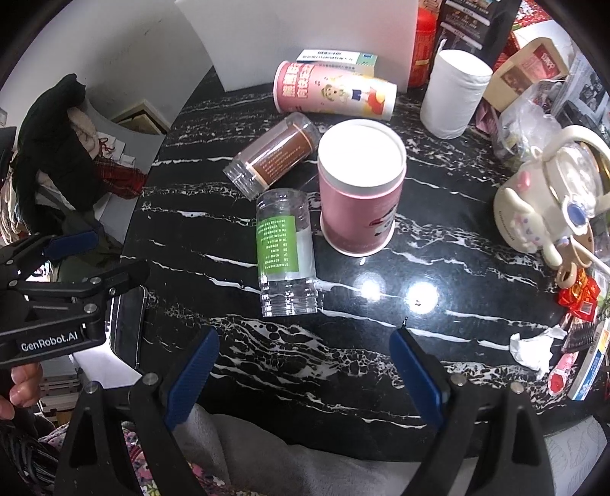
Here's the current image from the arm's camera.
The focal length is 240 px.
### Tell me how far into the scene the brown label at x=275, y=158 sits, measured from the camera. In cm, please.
25.1 cm

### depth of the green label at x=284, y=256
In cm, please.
21.8 cm

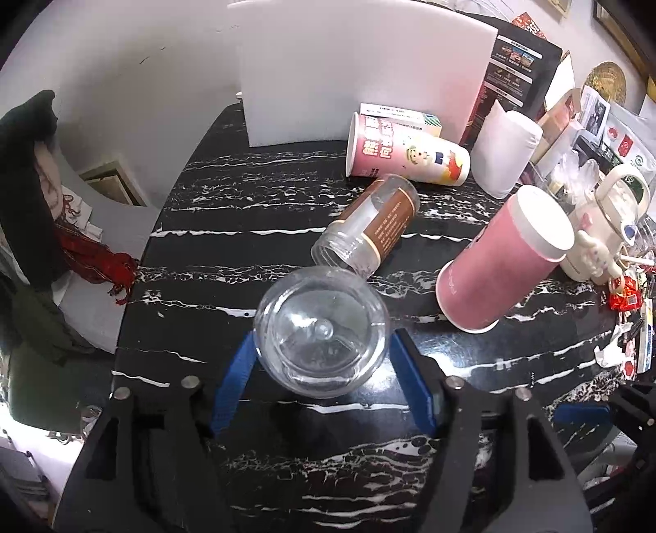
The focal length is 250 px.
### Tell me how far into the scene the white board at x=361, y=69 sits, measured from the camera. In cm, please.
26.8 cm

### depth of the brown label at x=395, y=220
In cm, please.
22.7 cm

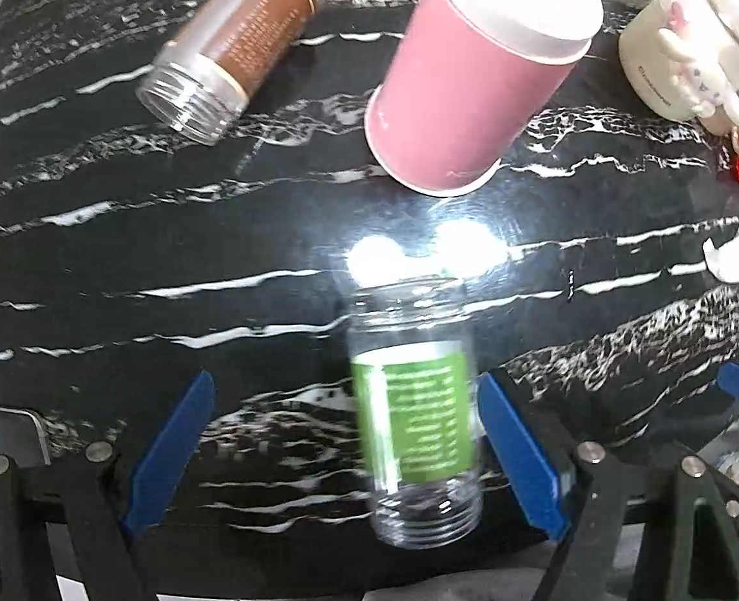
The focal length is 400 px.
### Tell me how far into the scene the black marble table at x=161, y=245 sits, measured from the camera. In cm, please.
20.7 cm

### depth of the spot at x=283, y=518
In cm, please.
21.3 cm

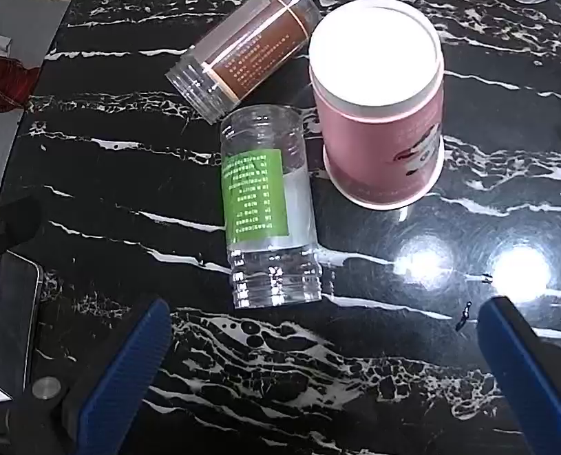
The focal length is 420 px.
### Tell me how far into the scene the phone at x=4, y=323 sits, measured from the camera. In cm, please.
36.2 cm

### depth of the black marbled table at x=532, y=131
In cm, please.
27.3 cm

